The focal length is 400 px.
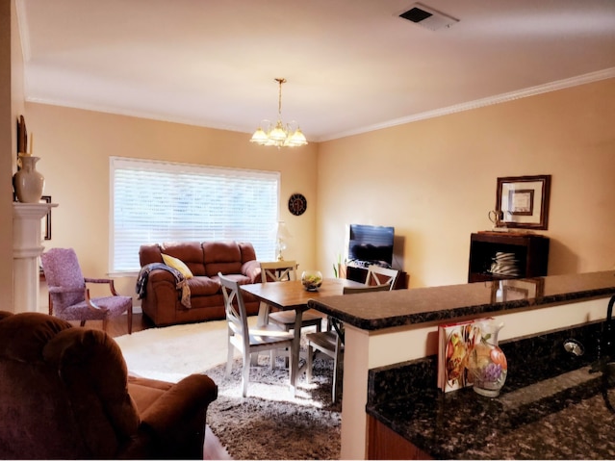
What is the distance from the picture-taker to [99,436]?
1369mm

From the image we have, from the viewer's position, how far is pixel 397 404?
1.01 metres

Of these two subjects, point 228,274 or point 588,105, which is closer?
point 588,105

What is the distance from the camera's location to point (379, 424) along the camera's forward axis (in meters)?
0.98

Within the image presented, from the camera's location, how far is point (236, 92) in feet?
14.2

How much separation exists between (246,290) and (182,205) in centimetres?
287

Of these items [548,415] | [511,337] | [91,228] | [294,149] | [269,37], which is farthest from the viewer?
[294,149]

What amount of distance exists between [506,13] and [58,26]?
9.97 ft

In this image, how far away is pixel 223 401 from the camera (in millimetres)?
2907

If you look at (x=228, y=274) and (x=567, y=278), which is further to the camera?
(x=228, y=274)

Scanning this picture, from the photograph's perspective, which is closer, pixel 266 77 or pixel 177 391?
pixel 177 391

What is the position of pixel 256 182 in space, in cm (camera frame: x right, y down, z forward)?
(-83, -78, 644)

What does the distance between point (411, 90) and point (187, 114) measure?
9.99 feet

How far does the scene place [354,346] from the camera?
3.42 ft

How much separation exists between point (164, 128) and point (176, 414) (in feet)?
15.5

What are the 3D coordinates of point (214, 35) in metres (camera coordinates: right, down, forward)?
(-0.68, -1.42, 2.87)

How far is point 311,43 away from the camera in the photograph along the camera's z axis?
9.79 feet

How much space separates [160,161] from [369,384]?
529 cm

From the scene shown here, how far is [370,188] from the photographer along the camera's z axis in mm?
5833

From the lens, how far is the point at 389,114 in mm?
5072

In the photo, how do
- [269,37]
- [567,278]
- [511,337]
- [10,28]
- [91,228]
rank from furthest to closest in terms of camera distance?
1. [91,228]
2. [269,37]
3. [10,28]
4. [567,278]
5. [511,337]

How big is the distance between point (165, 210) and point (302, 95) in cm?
268

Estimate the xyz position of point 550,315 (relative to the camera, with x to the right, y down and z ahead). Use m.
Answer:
(0.87, 0.30, 1.42)
